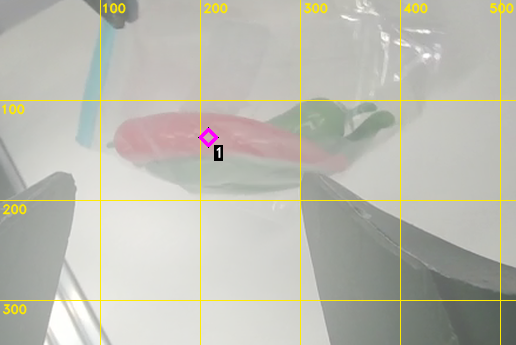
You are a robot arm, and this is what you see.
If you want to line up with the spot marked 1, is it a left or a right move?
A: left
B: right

B

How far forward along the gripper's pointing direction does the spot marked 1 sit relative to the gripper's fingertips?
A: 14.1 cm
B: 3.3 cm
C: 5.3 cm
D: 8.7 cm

D

